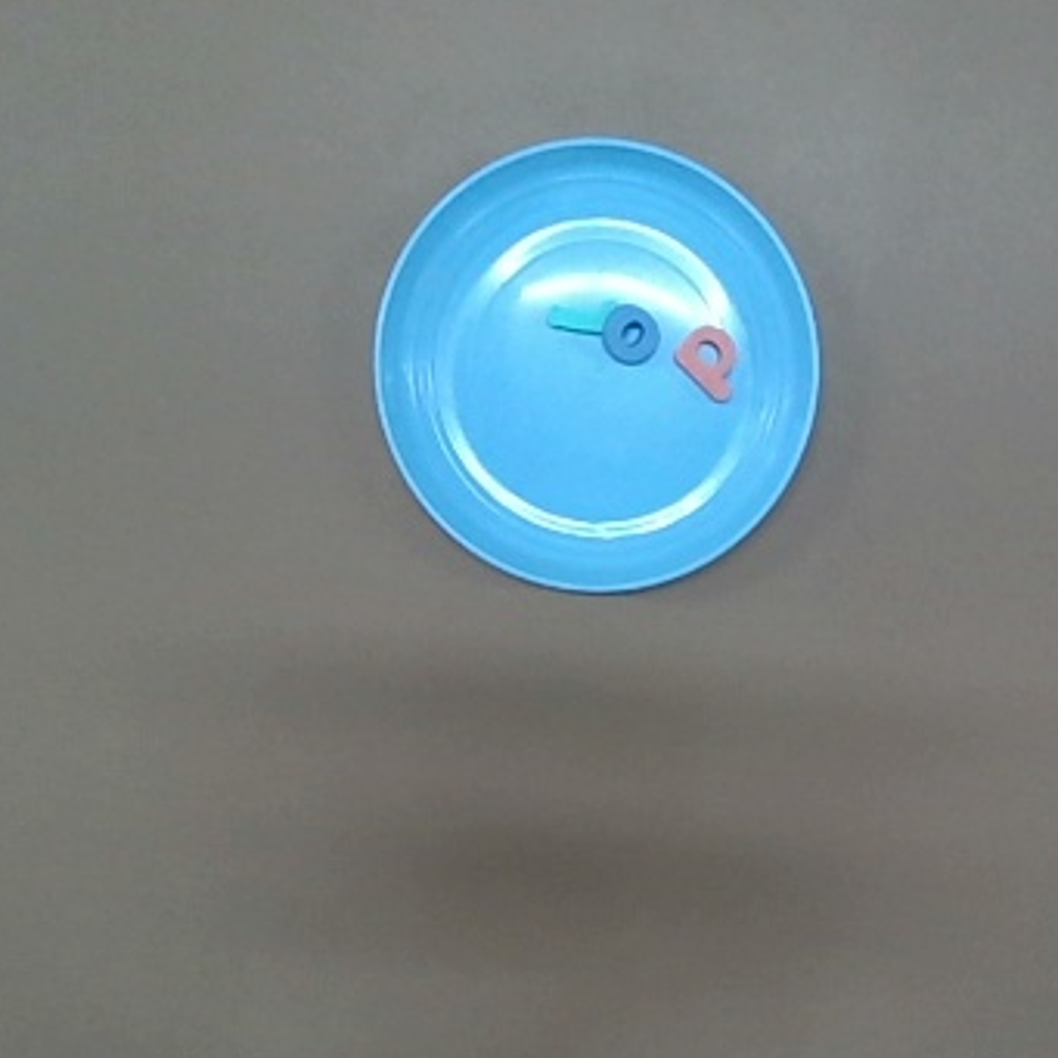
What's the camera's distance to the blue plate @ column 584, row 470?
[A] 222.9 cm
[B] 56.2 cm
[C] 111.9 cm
[B]

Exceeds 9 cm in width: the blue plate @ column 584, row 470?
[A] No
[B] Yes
[B]

